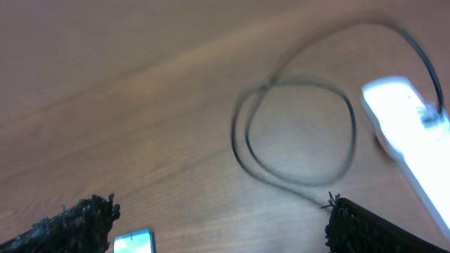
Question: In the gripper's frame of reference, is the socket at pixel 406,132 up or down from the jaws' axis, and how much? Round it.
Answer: Move 5 centimeters down.

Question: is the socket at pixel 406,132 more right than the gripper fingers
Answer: yep

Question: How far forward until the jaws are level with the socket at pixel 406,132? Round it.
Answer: 17 centimeters from the fingertips.

